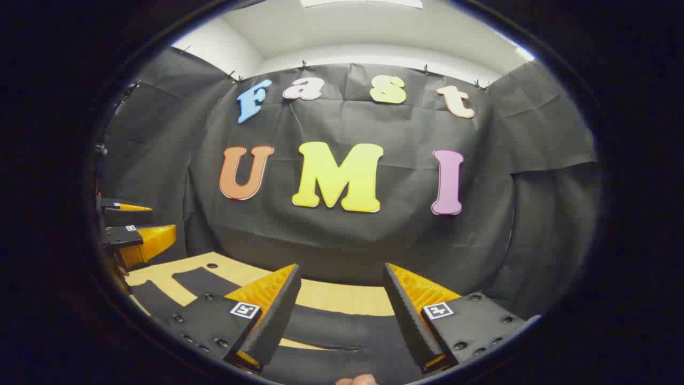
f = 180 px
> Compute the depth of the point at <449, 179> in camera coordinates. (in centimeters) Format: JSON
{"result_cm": 65.1}
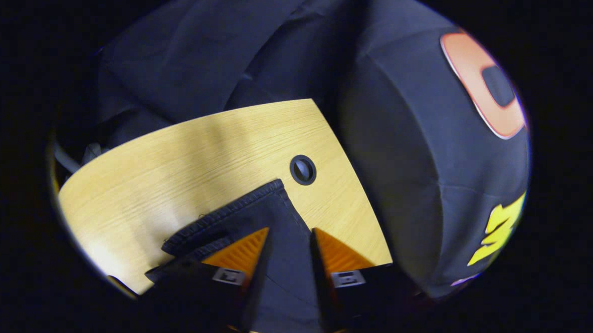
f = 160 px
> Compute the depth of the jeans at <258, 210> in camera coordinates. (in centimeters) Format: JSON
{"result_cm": 18.0}
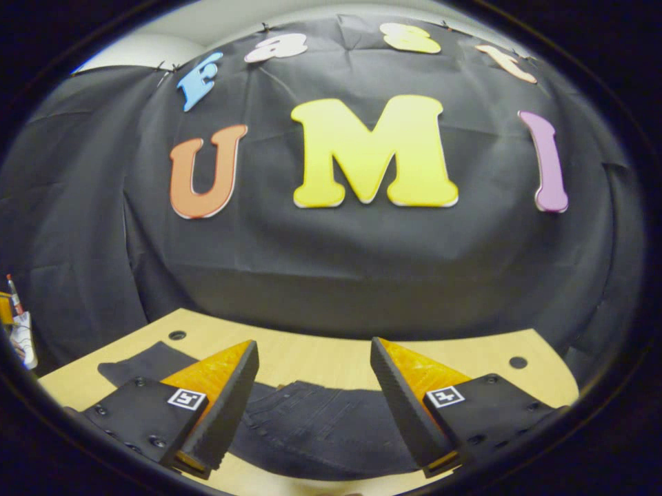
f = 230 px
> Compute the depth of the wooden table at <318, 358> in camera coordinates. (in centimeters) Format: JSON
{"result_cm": 44.9}
